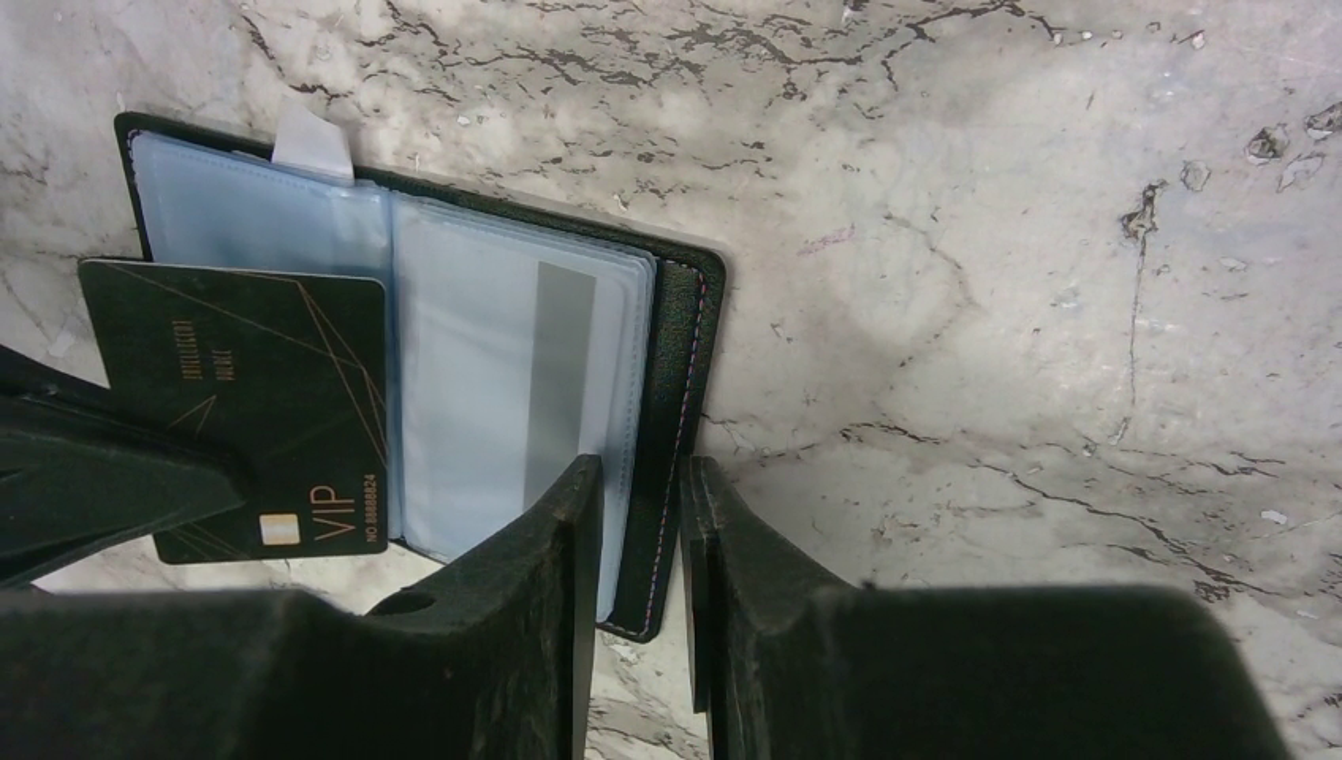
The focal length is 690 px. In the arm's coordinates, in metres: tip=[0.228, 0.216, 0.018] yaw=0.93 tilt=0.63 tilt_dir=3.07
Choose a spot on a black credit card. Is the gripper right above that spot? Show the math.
Black credit card: at (244, 352)
Where the gripper would land: (647, 465)
Offset right in the picture ≈ -0.084 m
Offset up in the picture ≈ 0.024 m
Picture right, in the arm's axes = (cos(yaw), sin(yaw)) = (cos(0.93), sin(0.93)) = (0.598, 0.802)
Picture up, in the arm's axes = (-sin(yaw), cos(yaw)) = (-0.802, 0.598)
Move = offset right * picture right + offset up * picture up = -0.084 * (0.598, 0.802) + 0.024 * (-0.802, 0.598) = (-0.069, -0.053) m
New position = tip + move = (0.228, 0.216) + (-0.069, -0.053) = (0.159, 0.163) m
Length of the move = sqrt((-0.069)^2 + (-0.053)^2) = 0.087 m
Lined up (within 0.02 m)? 0.087 >= 0.02, so no
